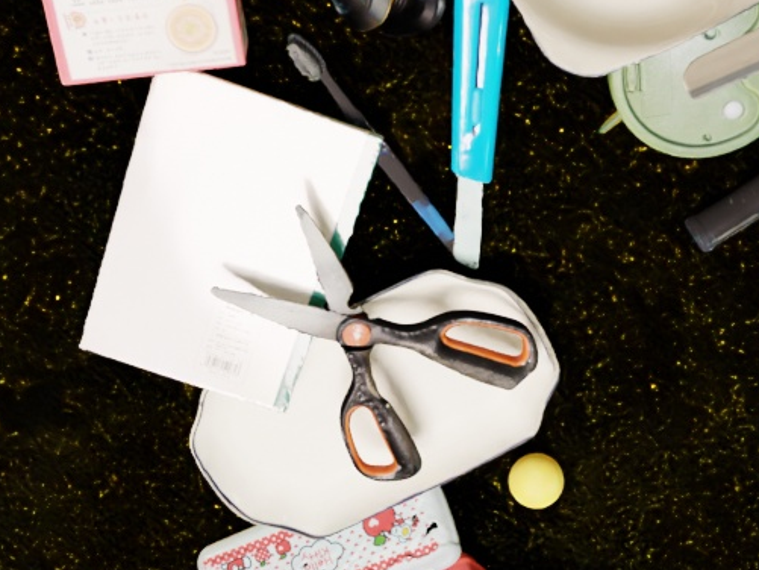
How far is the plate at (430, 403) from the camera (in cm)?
98.9
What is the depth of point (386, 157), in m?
0.894
